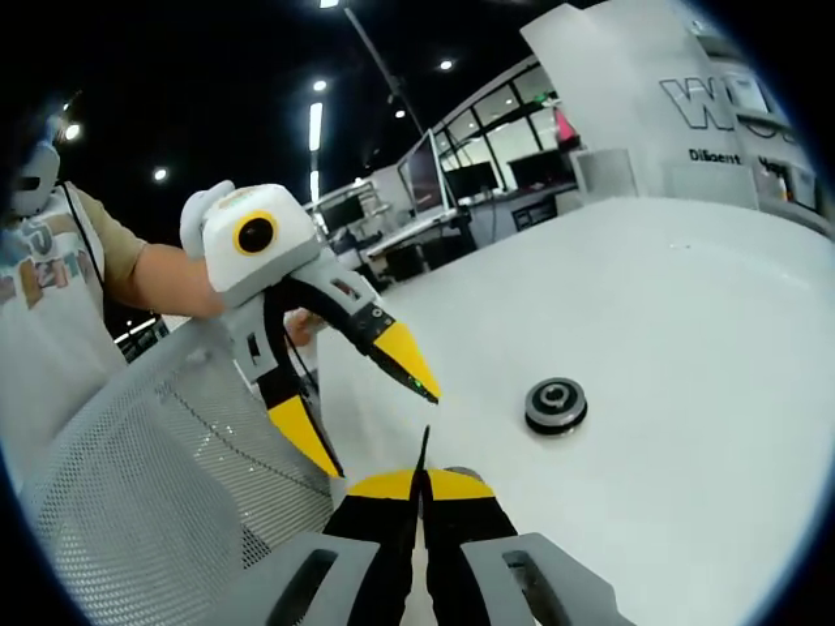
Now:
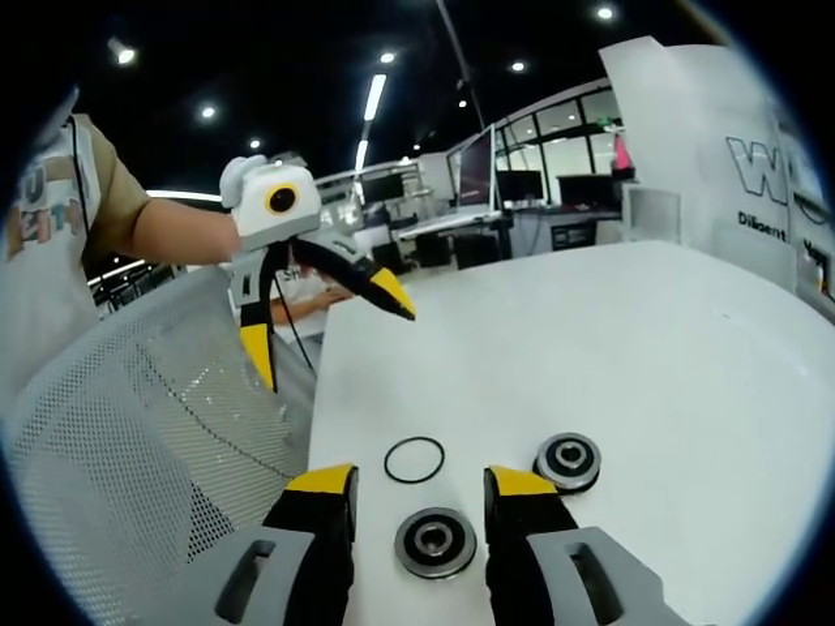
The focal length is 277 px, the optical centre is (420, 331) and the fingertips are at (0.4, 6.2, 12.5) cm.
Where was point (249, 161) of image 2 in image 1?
[208, 194]
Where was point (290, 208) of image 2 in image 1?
[269, 243]
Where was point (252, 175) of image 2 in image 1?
[213, 211]
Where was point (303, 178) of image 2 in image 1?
[278, 200]
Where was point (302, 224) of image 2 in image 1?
[292, 259]
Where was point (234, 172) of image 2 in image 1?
[193, 213]
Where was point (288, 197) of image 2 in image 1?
[264, 229]
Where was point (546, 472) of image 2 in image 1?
[534, 415]
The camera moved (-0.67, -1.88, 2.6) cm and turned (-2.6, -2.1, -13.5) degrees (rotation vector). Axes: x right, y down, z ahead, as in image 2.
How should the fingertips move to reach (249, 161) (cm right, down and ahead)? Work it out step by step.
Same point in image 1: (208, 194)
Lens distortion: too large to triangulate
Estimated depth ≈ 16.9 cm
Right of the camera ≈ -14.6 cm
Down from the camera ≈ -14.6 cm
From the fingertips = (right, down, depth) - fingertips = (-14.6, -14.6, 16.9) - (0.4, 6.2, 12.5) = (-15.0, -20.8, 4.4) cm
If I closed now, would that point be between the fingertips? no
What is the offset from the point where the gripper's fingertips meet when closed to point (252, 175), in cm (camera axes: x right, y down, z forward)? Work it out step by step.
Same point in image 1: (213, 211)
Lens distortion: too large to triangulate
Estimated depth ≈ 16.4 cm
Right of the camera ≈ -13.4 cm
Down from the camera ≈ -12.4 cm
From the fingertips = (right, down, depth) - fingertips = (-13.4, -12.4, 16.4) - (0.4, 6.2, 12.5) = (-13.8, -18.6, 3.9) cm
If I closed now, would that point be between the fingertips? no
